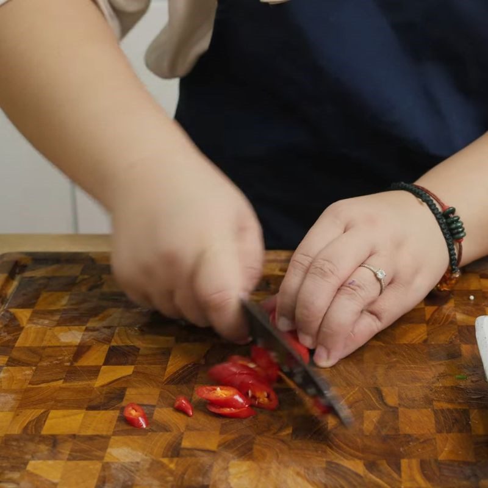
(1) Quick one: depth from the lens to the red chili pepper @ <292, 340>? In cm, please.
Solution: 79.8 cm
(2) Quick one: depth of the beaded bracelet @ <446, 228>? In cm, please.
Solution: 84.6 cm
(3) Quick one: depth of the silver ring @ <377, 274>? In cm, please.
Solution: 79.8 cm
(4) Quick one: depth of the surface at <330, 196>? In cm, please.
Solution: 99.0 cm
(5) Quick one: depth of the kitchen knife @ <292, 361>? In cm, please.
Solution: 74.6 cm
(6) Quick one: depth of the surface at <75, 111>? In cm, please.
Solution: 77.2 cm
